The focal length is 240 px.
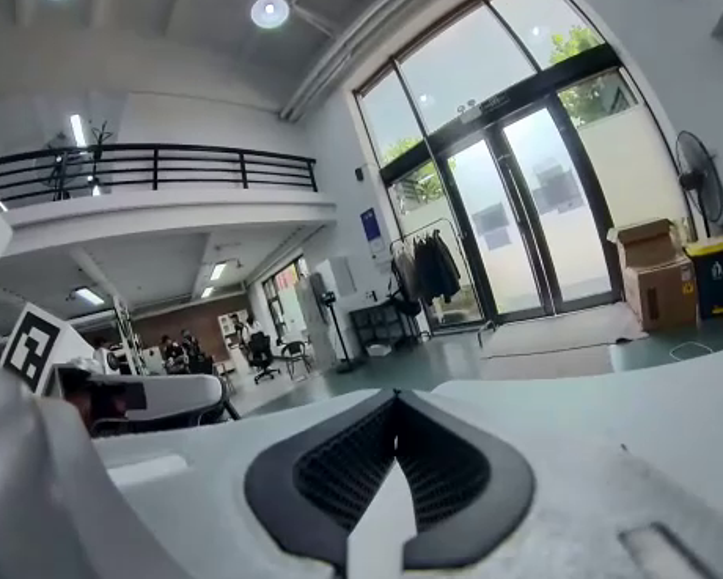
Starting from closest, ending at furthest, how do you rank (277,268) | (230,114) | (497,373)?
(497,373) → (230,114) → (277,268)

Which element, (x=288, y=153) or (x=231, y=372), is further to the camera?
(x=231, y=372)

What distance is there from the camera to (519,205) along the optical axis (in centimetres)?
225.7

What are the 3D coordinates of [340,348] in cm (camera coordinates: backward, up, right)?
(-385.9, -95.5, -35.4)

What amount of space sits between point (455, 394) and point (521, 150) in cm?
291.5

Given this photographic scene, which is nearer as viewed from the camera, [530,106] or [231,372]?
[530,106]

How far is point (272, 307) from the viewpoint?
6268mm

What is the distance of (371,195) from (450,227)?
1309 millimetres

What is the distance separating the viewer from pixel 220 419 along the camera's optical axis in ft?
8.57

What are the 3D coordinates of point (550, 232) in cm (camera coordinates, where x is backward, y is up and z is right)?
(-208.0, 62.0, 207.1)

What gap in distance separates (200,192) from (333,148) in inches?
89.71

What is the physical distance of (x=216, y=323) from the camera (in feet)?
19.36

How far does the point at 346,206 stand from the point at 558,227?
3.09 m

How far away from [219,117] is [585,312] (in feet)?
19.18

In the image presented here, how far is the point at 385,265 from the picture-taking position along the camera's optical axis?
3.47m

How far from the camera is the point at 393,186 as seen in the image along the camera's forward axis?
3461mm

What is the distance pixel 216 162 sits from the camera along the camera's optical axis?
3094 mm

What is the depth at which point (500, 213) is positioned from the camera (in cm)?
243.7

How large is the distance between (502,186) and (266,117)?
4.27 meters

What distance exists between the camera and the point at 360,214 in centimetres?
363.9

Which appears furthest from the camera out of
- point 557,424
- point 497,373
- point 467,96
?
point 467,96

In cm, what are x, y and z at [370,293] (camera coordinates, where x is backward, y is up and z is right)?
(-380.7, -6.4, 13.3)

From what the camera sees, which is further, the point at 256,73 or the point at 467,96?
the point at 256,73
